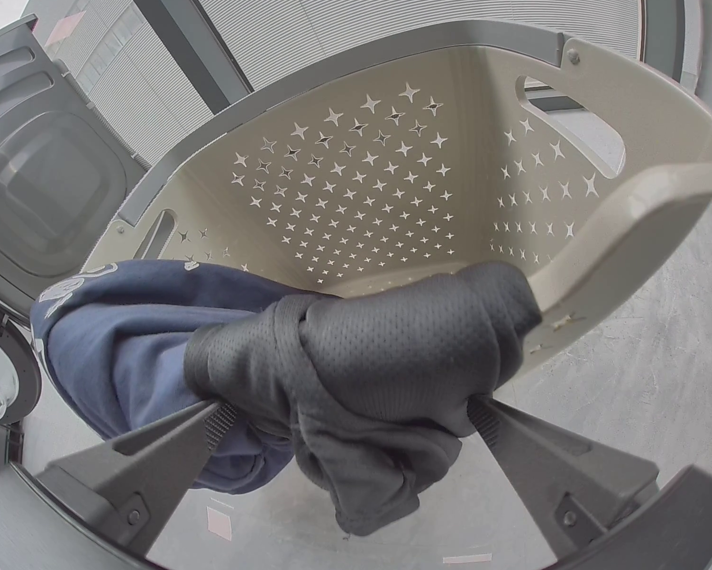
Query: What distance is the point at (318, 203) from the camera at?
Result: 31.9cm
Query: how far away is the point at (229, 410) from the camera in this shot
Result: 8.3cm
Query: please estimate depth for the point at (455, 92)
Result: 19.1cm
